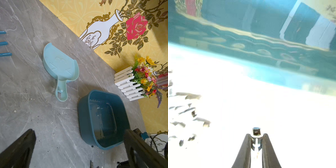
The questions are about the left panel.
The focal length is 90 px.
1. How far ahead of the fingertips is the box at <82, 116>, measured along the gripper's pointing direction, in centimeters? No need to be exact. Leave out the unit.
15
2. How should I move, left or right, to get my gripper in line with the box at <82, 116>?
right
